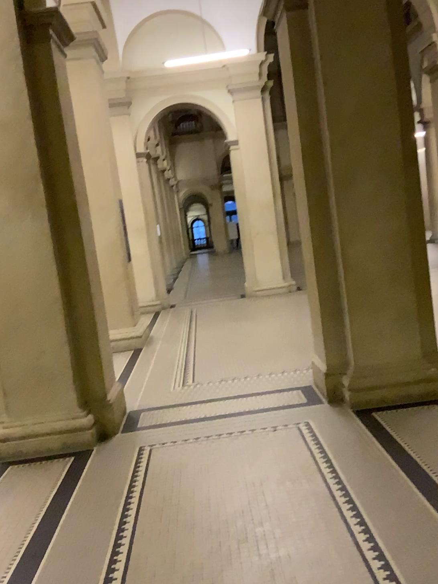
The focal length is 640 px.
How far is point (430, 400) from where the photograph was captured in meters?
4.78

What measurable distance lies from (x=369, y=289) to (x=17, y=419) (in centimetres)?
282

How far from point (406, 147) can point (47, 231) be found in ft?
9.04

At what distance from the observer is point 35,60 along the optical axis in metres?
4.73

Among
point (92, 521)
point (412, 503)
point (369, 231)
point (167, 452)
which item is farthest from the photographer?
point (369, 231)

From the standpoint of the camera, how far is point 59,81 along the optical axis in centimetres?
484

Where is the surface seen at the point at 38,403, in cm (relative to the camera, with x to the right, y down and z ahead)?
(-135, 84, 481)

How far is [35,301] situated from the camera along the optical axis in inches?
187

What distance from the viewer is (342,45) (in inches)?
183

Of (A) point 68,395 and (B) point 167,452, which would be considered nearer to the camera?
(B) point 167,452

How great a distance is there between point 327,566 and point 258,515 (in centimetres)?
62

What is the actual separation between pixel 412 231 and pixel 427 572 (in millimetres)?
2793

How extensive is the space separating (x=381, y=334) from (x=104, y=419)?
223cm

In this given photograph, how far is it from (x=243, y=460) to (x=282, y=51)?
3.05 metres

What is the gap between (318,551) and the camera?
2.84 meters

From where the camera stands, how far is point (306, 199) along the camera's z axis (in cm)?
480

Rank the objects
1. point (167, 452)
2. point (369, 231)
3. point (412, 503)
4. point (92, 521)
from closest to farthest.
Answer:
point (412, 503)
point (92, 521)
point (167, 452)
point (369, 231)

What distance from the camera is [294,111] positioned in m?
4.75

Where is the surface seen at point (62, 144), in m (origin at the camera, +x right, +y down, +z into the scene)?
(-1.18, -1.11, 4.82)

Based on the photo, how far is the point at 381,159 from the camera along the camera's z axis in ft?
15.5

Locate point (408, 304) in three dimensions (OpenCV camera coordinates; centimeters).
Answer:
(144, 9, 481)

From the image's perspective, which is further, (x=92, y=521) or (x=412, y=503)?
(x=92, y=521)

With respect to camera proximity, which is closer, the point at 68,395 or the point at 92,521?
the point at 92,521
